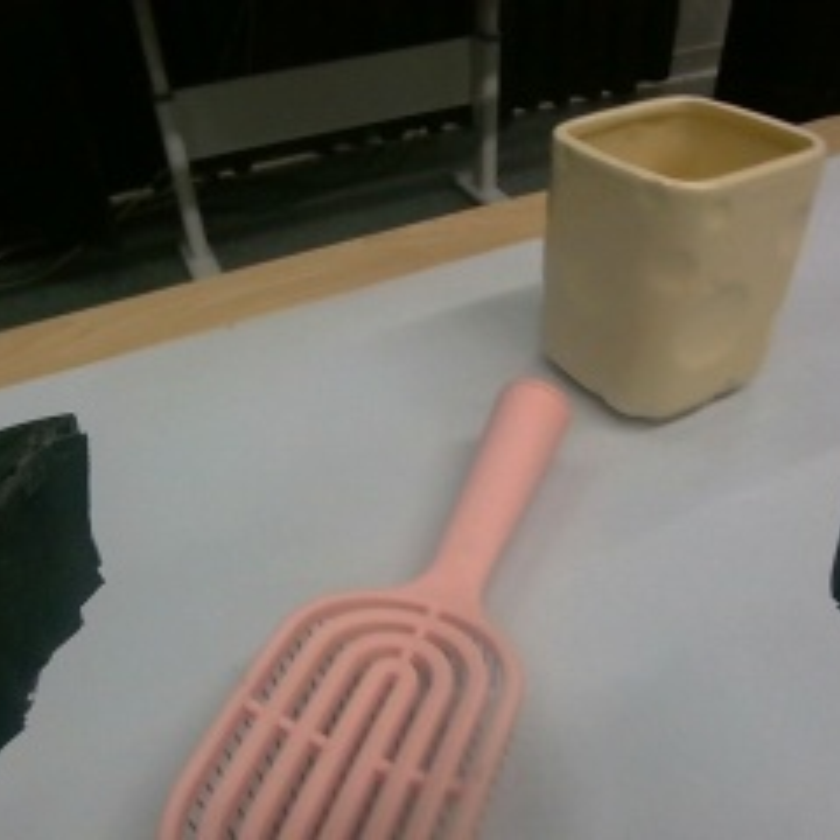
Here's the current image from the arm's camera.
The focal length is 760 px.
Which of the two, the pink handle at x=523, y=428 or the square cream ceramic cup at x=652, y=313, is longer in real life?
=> the square cream ceramic cup
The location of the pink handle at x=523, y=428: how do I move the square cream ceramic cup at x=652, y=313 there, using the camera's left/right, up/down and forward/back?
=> 5.1 centimetres to the left, 4.4 centimetres down and 0.8 centimetres back
